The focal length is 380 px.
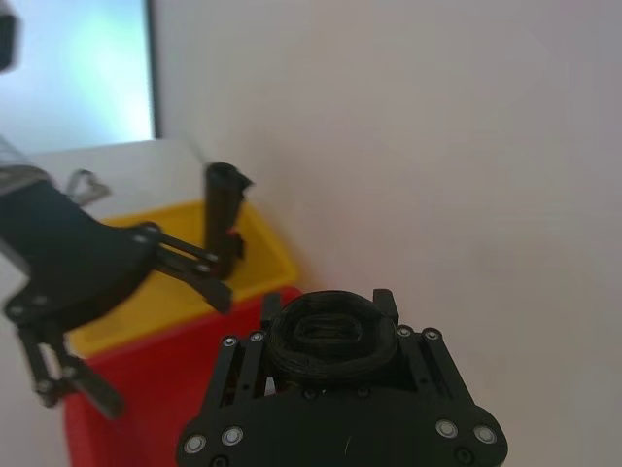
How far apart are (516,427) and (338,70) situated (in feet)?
1.080

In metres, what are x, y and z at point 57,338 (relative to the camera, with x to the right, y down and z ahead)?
(-0.124, 0.051, 0.184)

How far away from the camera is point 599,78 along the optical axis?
0.192 meters

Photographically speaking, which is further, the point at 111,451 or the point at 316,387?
the point at 111,451

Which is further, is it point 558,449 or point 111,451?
point 111,451

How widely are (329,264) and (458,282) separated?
0.176m

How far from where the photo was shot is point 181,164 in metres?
0.684

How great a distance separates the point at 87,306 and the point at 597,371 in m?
0.281

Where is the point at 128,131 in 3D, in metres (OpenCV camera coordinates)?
(-0.450, -0.248, 0.927)

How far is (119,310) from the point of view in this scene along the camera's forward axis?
1.466 feet

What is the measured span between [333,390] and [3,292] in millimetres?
485

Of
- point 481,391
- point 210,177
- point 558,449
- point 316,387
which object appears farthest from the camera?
point 210,177

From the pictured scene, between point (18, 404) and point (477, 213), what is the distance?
0.444 m

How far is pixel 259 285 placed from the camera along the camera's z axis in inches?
16.89

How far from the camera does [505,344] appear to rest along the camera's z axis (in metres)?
0.268

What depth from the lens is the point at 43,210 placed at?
0.691ft

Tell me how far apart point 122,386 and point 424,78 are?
15.34 inches

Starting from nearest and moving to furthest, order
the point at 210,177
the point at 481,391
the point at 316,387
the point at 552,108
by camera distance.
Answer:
1. the point at 316,387
2. the point at 552,108
3. the point at 481,391
4. the point at 210,177

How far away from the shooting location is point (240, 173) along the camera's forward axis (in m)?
0.422

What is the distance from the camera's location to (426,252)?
12.33 inches

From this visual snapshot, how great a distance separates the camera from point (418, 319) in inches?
13.41

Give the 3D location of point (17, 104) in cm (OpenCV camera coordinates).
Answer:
(-60.5, -26.3, 77.3)
